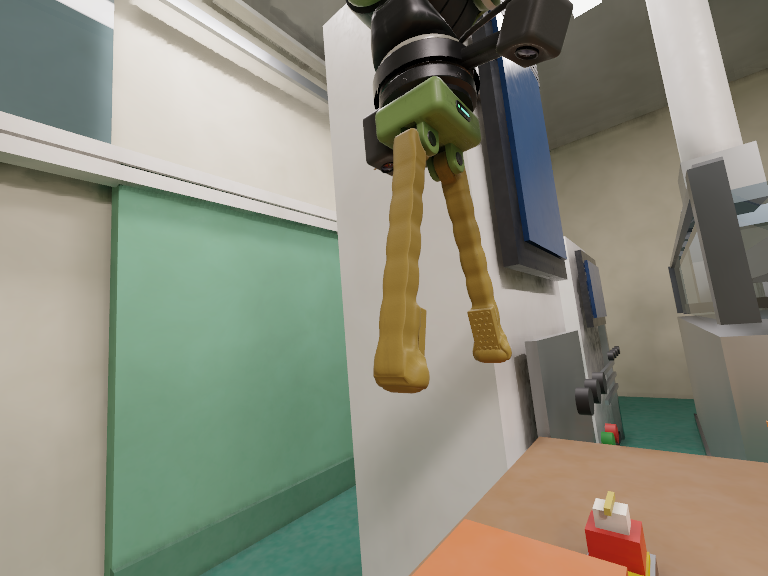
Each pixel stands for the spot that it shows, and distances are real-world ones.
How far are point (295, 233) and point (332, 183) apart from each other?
0.74 metres

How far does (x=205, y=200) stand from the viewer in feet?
5.84

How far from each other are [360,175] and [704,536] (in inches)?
42.78

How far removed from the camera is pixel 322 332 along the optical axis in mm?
2309

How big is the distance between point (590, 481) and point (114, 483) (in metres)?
1.71

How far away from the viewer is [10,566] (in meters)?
1.20

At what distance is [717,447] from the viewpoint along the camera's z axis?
1.53 meters

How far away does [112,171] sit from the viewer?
1.48 meters

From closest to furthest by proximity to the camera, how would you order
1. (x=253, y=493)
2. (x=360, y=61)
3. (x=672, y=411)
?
1. (x=360, y=61)
2. (x=253, y=493)
3. (x=672, y=411)

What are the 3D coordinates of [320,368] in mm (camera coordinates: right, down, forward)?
(-424, 538, 2249)

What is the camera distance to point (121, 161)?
153.4 cm

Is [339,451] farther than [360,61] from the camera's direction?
Yes

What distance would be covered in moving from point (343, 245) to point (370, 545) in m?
0.94

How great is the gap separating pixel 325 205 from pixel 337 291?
0.72m

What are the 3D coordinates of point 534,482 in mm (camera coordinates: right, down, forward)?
(266, 343, 594)

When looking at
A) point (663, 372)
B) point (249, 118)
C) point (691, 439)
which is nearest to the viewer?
point (249, 118)

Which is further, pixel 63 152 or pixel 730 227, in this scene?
pixel 63 152

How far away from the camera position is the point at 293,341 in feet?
6.95

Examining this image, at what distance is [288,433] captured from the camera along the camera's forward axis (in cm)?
199.4

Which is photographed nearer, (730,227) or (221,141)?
(730,227)

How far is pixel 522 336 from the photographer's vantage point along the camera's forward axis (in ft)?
3.26

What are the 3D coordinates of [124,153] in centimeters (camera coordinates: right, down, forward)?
(-119.3, -61.8, 154.8)

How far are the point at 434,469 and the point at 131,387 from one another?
1.35 m
